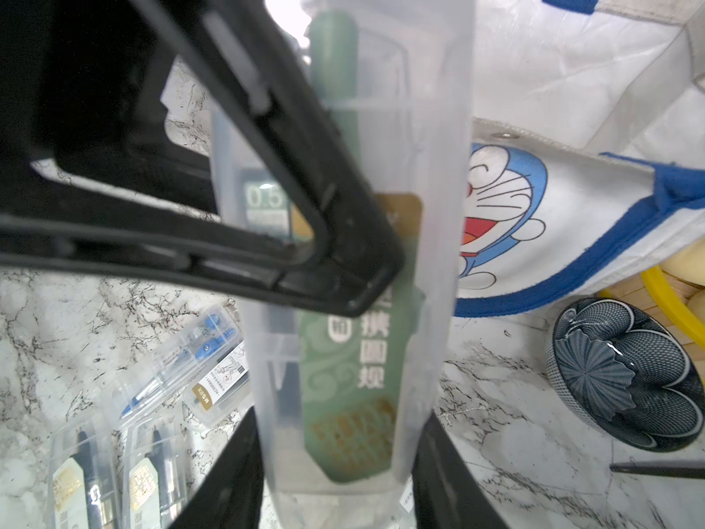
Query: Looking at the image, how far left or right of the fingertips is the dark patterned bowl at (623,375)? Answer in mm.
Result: right by 271 mm
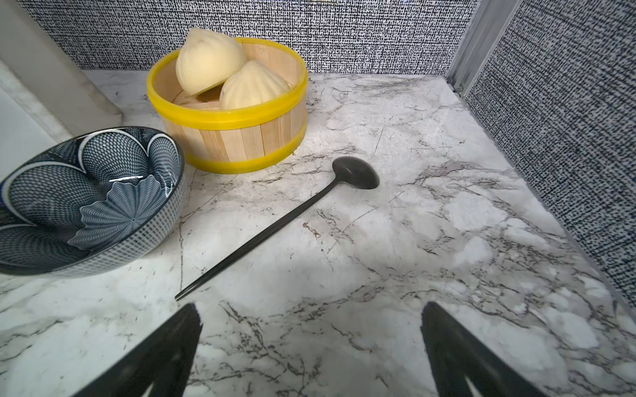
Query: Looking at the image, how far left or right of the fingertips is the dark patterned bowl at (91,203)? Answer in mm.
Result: left by 180 mm
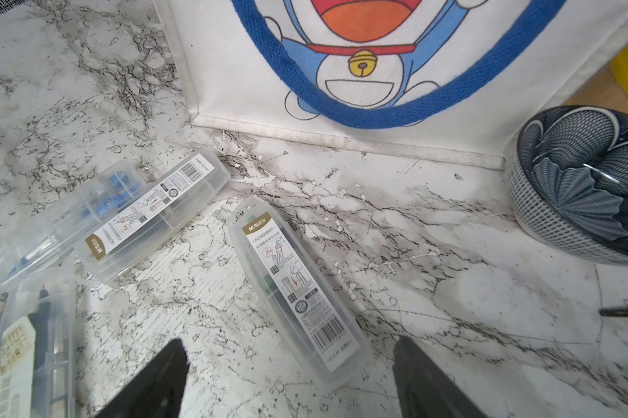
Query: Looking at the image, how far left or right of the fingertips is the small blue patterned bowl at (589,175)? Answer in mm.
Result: right by 238 mm
